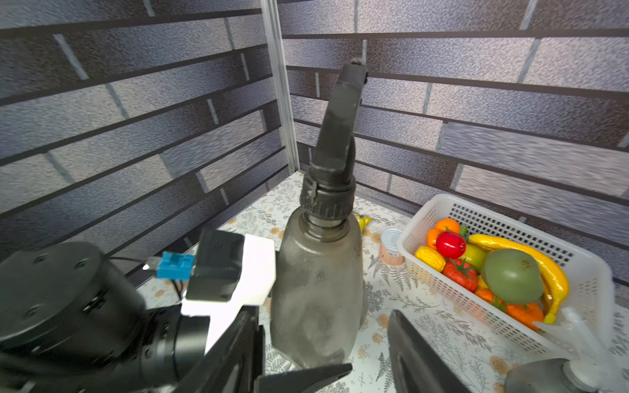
Along the approach vector, what's the offset from the TCP to the bottle @ 573,370?
(A) 0.67 m
(B) 0.36 m
(C) 0.19 m
(D) 0.10 m
D
how far sideways is the bottle @ 573,370 from the tool tip
(A) 0.33 m left
(B) 0.33 m right
B
In the tool frame, what's the up/down move from the current aim to the bottle @ 573,370?
(A) 0.23 m up
(B) 0.23 m down
B
